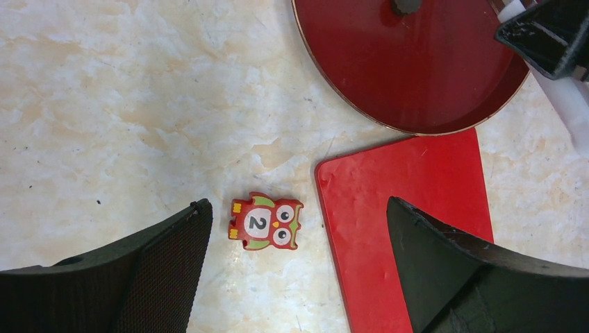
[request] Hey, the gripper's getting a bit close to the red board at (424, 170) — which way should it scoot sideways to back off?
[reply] Left
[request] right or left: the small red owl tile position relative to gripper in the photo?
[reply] Left
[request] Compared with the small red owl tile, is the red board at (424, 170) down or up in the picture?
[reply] Up
